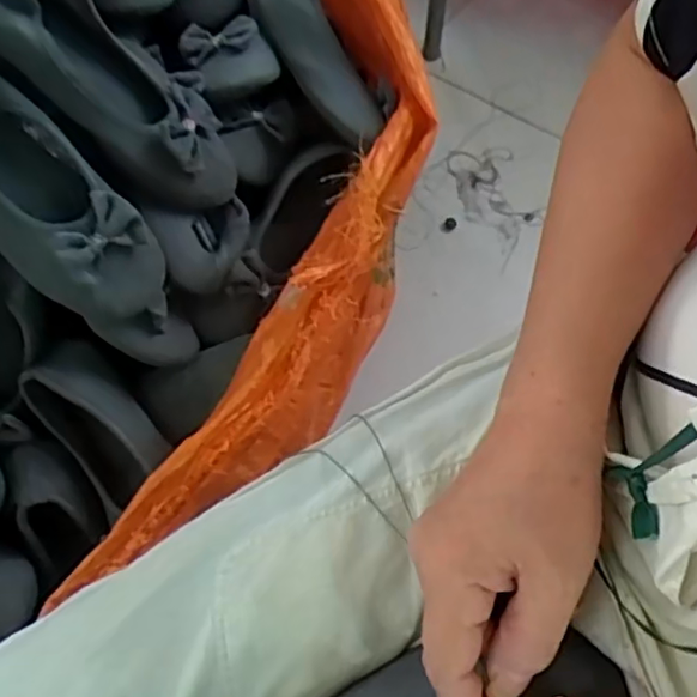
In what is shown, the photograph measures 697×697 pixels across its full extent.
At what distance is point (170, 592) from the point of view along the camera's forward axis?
33.8 cm

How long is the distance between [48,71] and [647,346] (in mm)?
481

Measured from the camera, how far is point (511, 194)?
1.03 m

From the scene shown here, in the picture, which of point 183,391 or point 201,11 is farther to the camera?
point 201,11

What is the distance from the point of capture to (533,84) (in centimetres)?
113.2

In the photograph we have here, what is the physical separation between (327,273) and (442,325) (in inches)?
15.94

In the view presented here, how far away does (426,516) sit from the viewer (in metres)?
0.30

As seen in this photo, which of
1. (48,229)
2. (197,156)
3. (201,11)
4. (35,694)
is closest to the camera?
(35,694)

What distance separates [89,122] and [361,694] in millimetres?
475

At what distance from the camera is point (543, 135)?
109.5 cm

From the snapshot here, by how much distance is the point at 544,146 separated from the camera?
3.542ft

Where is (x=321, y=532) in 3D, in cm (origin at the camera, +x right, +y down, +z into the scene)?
(-1.3, 8.9, 34.2)

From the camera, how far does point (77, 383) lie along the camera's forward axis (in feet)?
2.06

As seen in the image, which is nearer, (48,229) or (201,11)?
(48,229)

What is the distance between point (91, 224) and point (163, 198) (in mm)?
80

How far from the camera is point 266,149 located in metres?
0.72

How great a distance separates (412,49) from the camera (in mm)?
660

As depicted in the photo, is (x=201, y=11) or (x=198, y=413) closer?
(x=198, y=413)

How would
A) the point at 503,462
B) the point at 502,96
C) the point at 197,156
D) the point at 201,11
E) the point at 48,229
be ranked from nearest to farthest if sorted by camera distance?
the point at 503,462 < the point at 48,229 < the point at 197,156 < the point at 201,11 < the point at 502,96

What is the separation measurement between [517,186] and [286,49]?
0.44 m

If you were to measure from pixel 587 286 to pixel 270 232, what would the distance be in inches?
18.86

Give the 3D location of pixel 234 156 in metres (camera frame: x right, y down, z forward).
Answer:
(-0.108, -0.182, 0.699)

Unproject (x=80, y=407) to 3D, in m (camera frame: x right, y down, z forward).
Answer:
(-0.222, 0.050, 0.611)
